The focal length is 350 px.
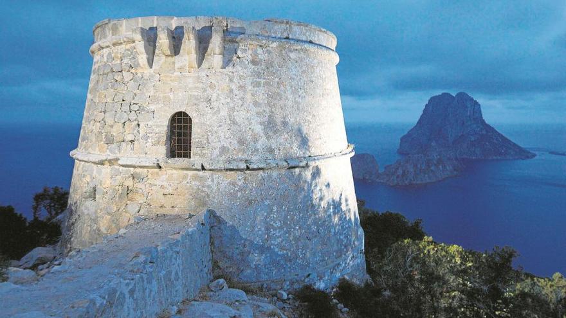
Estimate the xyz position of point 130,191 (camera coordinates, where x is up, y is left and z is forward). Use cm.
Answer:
(-71, 328, 753)

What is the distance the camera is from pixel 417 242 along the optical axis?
1172 cm

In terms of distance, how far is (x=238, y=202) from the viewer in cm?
743

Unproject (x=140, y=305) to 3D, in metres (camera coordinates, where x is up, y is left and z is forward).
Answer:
(-1.79, 1.74, 4.26)

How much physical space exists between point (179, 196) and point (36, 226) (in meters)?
7.39

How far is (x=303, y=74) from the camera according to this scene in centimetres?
835

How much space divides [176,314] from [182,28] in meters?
5.54

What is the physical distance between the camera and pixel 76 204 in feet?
27.8

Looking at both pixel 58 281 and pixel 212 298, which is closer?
pixel 58 281

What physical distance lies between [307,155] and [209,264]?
10.7ft

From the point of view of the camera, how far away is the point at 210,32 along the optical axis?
291 inches

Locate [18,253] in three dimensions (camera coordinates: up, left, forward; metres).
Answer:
(-2.73, 7.64, 10.09)

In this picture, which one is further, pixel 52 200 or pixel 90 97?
pixel 52 200

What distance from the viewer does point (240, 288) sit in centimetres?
727

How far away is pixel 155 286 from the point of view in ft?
15.4

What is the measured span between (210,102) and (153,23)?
6.86 ft

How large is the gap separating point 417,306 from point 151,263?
7.28m

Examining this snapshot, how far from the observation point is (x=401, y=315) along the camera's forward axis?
8.34 meters

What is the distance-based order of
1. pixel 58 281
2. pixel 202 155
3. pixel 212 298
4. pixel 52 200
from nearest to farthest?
1. pixel 58 281
2. pixel 212 298
3. pixel 202 155
4. pixel 52 200

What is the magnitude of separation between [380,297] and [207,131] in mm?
5967

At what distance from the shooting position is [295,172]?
8.02 metres

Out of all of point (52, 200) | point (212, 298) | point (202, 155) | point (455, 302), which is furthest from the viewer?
point (52, 200)

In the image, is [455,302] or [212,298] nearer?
[212,298]
